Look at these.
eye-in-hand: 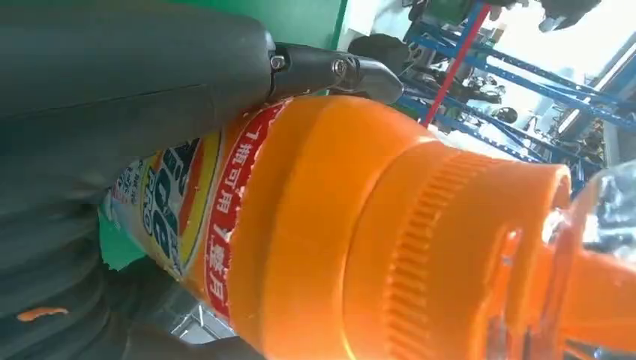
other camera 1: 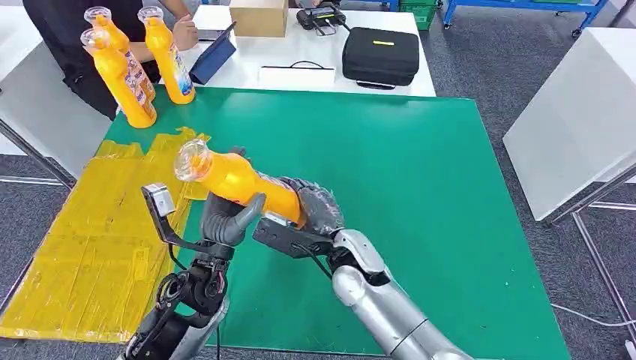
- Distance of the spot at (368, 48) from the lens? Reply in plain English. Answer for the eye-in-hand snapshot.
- The spot at (368, 48) appears at a camera distance of 83.9 cm.
